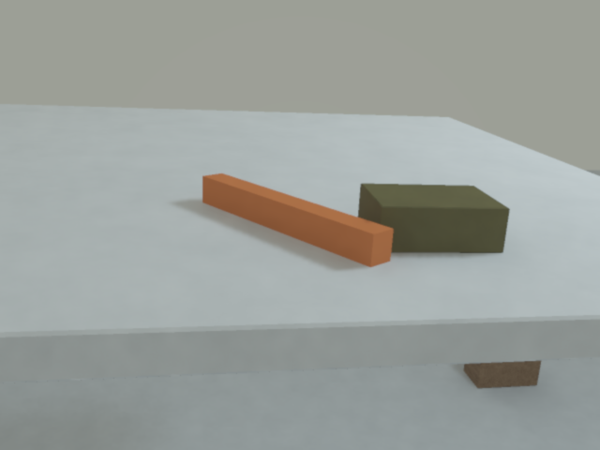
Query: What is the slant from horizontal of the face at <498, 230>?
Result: 90°.
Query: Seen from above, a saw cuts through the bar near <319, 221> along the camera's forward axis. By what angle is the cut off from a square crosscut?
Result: 46°.
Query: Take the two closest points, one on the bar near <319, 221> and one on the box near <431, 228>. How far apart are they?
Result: 0.6 cm.
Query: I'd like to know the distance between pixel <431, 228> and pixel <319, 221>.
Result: 8.4 cm.
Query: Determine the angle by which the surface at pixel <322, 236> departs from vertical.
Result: 0°.
